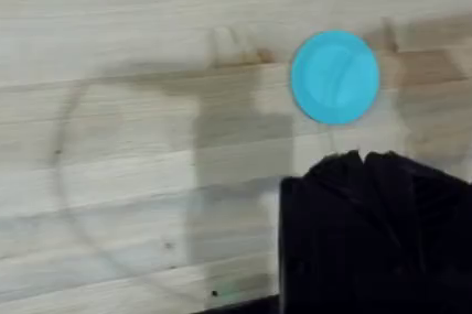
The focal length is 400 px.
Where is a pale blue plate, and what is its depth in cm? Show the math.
Location: (334, 66)
Edge pixels: (335, 31), (335, 123)
Size in the image = 123 - 31 = 92 px
Actual size ≈ 11.4 cm
Depth = focal length · actual size / size in the image = 400 · 11.4 / 92 = 49.6 cm
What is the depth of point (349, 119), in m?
0.505
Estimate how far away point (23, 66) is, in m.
0.425
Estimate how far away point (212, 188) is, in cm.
47.9
